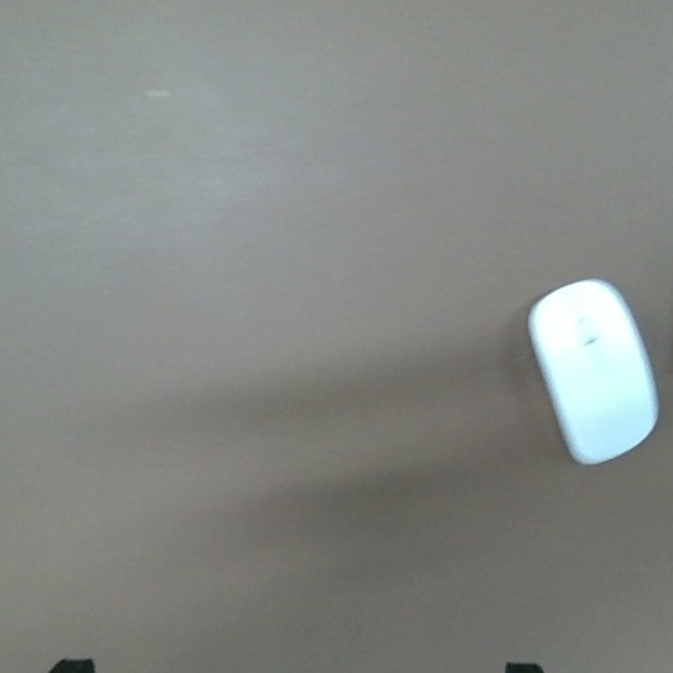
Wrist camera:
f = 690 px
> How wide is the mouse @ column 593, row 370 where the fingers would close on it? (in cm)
6.3cm.
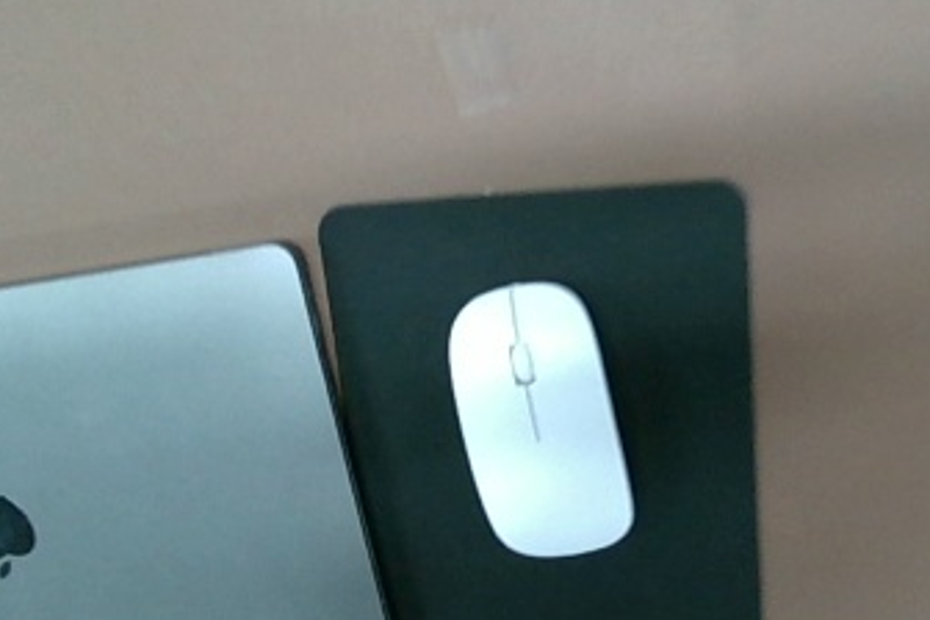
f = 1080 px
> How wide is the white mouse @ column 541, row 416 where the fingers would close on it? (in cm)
5.7cm.
